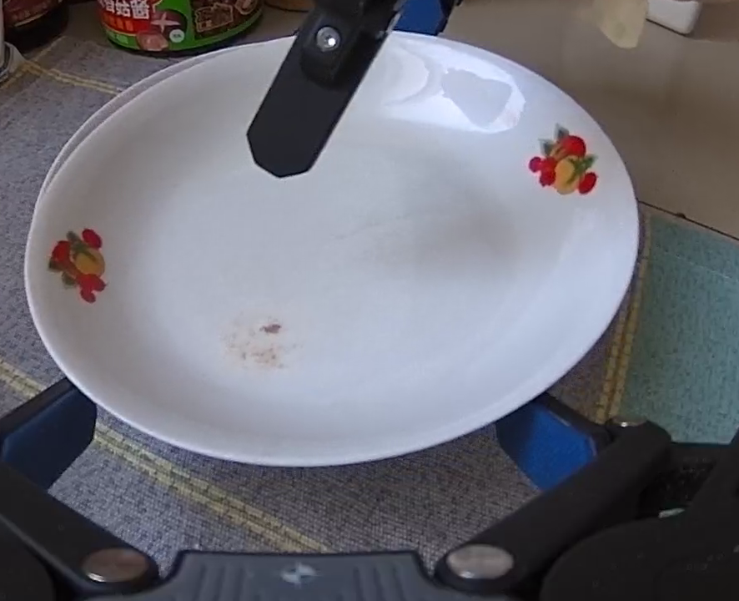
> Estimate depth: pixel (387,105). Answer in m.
0.213 m
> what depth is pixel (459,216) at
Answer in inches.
7.7 in
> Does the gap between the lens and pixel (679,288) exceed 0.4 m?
no
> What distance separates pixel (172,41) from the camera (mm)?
286 mm
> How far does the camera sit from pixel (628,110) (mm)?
298 mm
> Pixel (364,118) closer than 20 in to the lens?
yes
